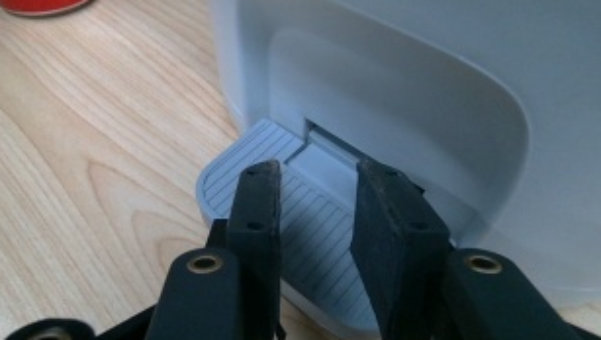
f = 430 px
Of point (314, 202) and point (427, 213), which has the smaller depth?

point (427, 213)

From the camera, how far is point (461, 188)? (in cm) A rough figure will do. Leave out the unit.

10

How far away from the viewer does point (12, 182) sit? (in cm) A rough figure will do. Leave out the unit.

15

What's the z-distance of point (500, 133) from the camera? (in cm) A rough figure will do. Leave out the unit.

8

